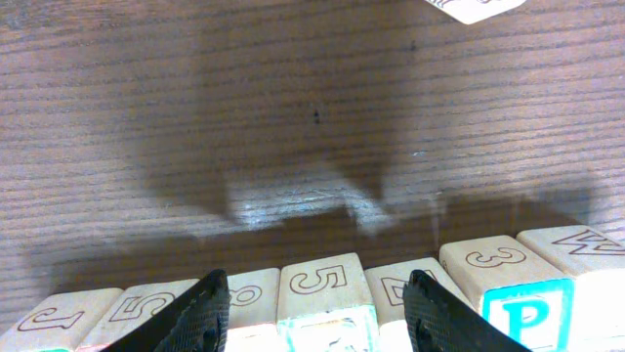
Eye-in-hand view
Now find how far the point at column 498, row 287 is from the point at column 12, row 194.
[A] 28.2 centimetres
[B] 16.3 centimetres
B
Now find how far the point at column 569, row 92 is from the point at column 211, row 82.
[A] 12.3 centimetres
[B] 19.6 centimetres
A
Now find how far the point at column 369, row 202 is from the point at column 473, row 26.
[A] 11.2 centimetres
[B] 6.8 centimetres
B
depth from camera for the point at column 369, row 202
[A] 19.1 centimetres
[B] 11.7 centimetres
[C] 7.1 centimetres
B
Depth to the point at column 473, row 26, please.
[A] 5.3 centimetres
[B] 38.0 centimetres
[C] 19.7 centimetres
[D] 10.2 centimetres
D
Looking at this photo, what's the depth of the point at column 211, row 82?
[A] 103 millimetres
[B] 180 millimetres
A
